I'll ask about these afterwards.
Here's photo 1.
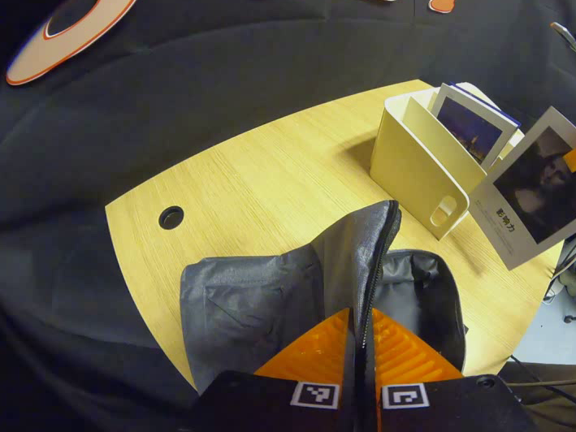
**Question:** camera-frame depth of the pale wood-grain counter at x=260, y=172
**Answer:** Roughly 564 mm.

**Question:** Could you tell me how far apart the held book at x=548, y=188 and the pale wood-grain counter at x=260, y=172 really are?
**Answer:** It's about 533 mm.

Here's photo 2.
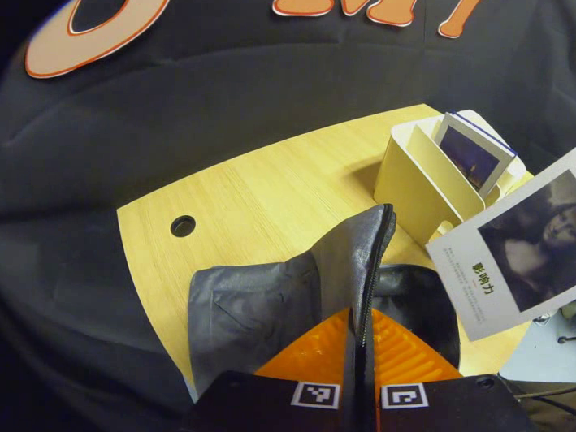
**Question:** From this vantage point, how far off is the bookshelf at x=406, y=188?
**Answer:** It's roughly 460 mm from the lens.

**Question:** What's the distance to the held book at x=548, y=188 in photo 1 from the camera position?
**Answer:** Its depth is about 203 mm.

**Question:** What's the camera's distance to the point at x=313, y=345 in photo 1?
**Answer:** About 101 mm from the camera.

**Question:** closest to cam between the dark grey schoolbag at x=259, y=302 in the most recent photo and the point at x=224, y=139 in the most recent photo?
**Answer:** The dark grey schoolbag at x=259, y=302 in the most recent photo, I think.

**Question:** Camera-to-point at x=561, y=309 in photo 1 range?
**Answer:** Roughly 831 mm from the viewpoint.

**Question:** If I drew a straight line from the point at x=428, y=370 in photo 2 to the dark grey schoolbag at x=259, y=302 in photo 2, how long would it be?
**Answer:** The distance is about 361 mm.

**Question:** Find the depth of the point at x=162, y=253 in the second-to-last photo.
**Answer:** Around 463 mm.

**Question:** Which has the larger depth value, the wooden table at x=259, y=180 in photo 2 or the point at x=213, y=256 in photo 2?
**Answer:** My answer is the wooden table at x=259, y=180 in photo 2.

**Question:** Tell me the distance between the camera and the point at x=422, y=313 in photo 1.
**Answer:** It's 349 mm away.

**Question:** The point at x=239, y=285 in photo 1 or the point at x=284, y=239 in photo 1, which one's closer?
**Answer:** The nearer one is the point at x=239, y=285 in photo 1.

